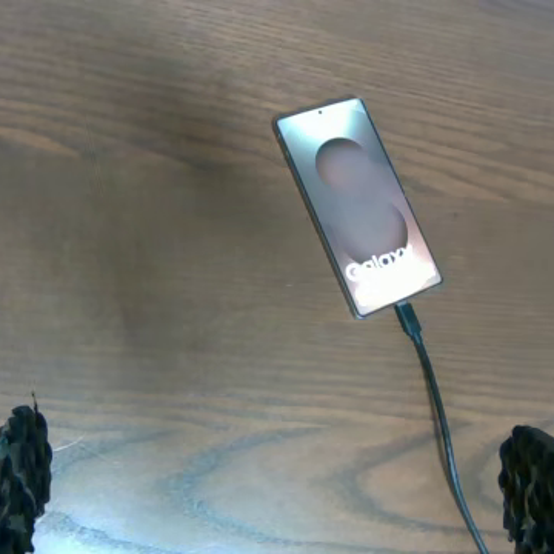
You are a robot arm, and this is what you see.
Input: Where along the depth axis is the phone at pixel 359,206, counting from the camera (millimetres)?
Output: 376 mm
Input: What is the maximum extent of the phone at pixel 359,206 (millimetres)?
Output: 160 mm
